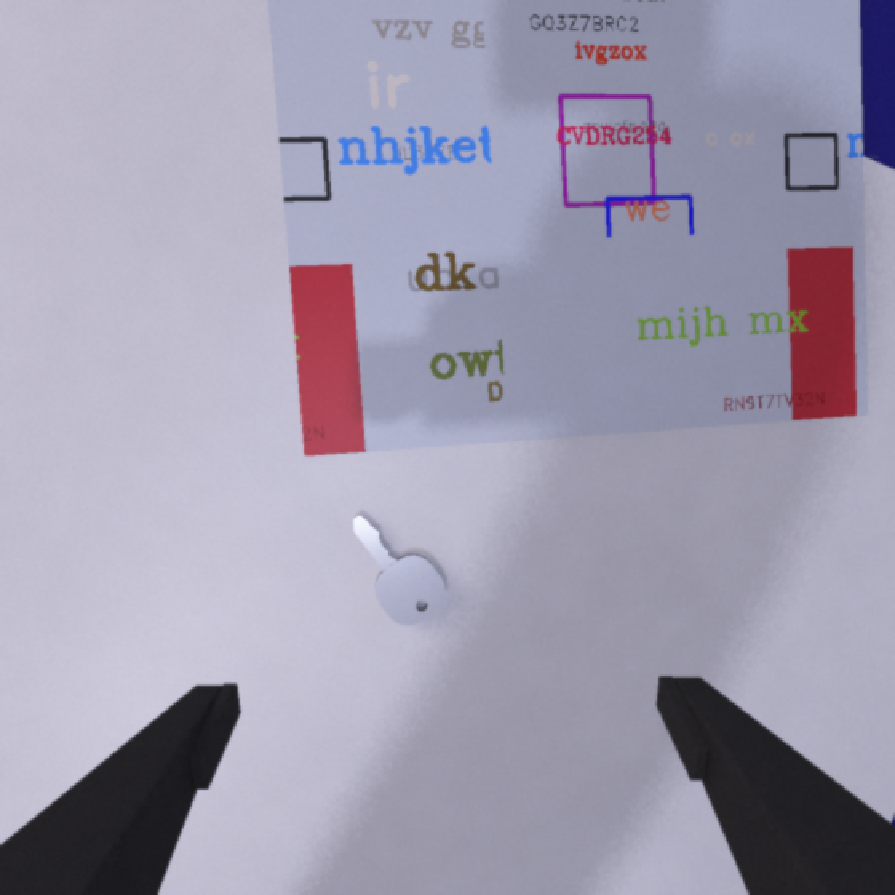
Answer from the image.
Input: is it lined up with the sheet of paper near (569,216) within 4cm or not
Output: no
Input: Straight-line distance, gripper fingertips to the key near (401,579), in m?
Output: around 0.108m
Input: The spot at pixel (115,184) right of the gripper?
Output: no
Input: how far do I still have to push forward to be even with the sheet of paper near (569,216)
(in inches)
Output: around 5.6in
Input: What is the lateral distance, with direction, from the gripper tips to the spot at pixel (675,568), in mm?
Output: 85mm right
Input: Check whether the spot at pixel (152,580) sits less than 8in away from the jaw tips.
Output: yes
